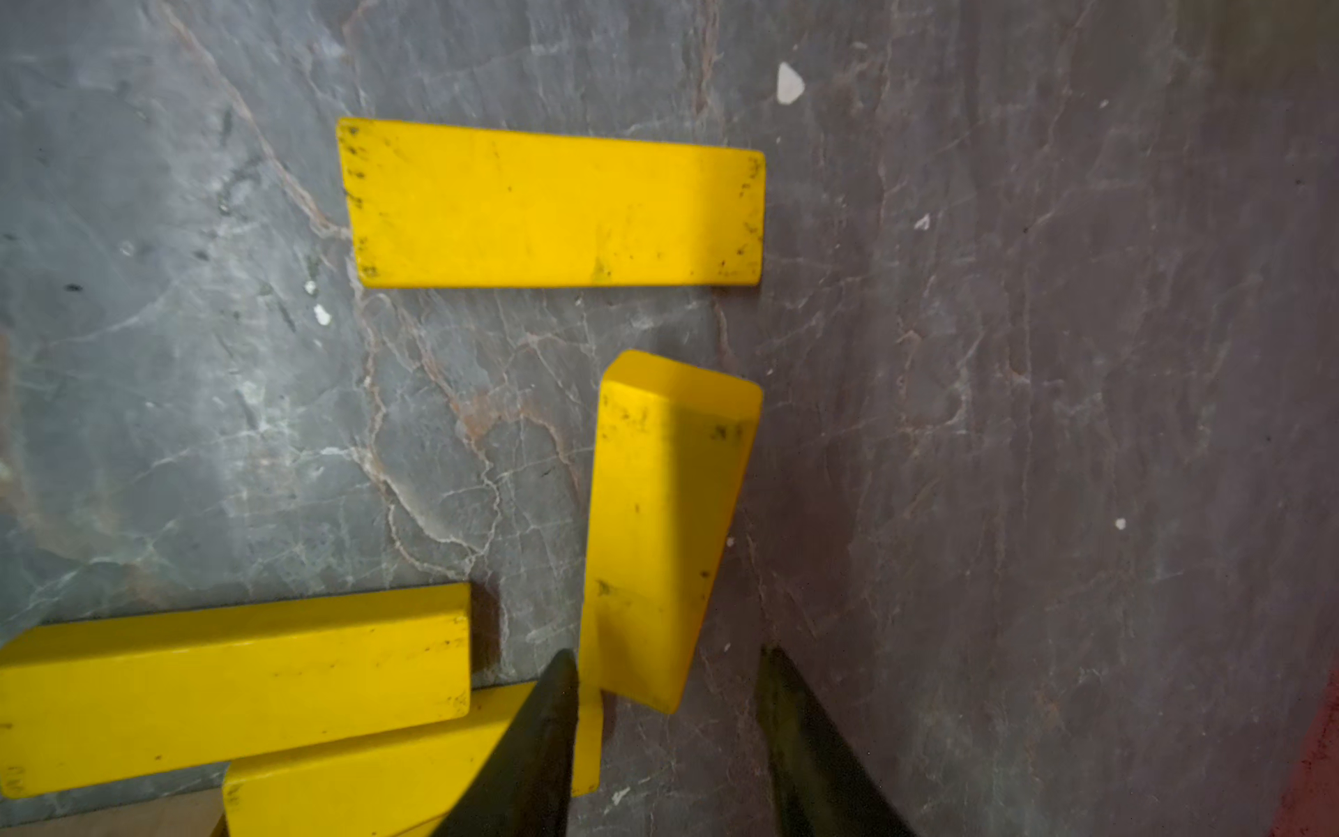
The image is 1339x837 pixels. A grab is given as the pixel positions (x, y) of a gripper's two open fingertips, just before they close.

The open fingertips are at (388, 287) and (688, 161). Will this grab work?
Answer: No

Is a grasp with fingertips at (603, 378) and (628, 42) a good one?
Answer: Yes

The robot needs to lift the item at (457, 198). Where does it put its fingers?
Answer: [[568, 92], [579, 335]]

